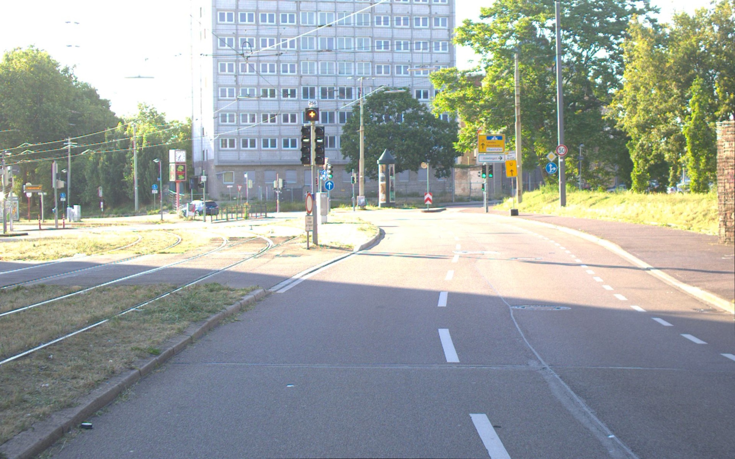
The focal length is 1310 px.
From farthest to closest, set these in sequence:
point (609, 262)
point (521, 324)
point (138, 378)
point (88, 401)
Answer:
point (609, 262), point (521, 324), point (138, 378), point (88, 401)

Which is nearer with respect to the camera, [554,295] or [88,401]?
[88,401]

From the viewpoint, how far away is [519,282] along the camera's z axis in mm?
24973

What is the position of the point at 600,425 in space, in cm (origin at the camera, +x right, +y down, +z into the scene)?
(172, 146, 961)

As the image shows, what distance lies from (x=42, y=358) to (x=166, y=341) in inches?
67.7

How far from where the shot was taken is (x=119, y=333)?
1438cm

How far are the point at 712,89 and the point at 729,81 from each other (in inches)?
280

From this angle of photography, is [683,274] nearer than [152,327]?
No

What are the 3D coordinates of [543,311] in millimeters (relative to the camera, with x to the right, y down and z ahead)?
(2564, 1241, 18853)

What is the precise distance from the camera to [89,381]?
10.7 m

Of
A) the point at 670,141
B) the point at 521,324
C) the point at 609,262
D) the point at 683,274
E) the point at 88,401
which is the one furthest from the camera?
the point at 670,141

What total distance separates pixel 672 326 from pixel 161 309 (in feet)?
22.4

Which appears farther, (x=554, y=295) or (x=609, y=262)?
(x=609, y=262)

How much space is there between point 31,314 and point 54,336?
3.51 meters

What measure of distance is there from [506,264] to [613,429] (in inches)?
838

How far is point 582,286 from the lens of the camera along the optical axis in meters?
24.2

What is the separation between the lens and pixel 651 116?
234 feet

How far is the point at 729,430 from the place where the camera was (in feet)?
30.7

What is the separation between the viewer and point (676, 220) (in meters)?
49.4

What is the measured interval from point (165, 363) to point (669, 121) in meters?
65.7

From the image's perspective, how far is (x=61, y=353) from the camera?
12411 millimetres

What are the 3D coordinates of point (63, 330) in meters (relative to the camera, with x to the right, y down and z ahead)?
(-3.44, 1.19, 14.97)

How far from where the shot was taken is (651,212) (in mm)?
54171
